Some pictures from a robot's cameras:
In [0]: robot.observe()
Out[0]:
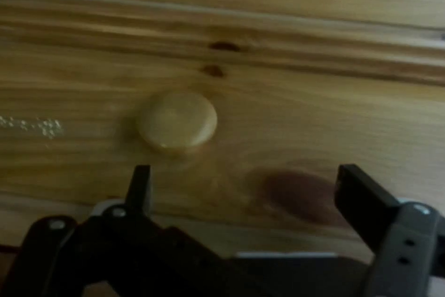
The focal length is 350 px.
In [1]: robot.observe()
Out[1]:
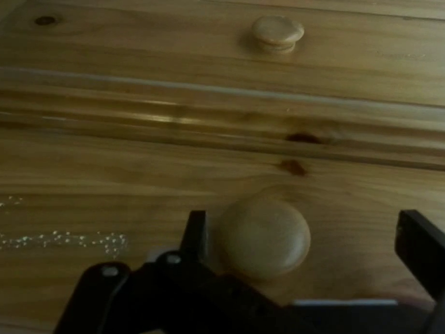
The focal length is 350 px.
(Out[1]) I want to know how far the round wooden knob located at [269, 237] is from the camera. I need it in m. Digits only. 0.168
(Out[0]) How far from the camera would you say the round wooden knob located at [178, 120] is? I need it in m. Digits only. 0.191
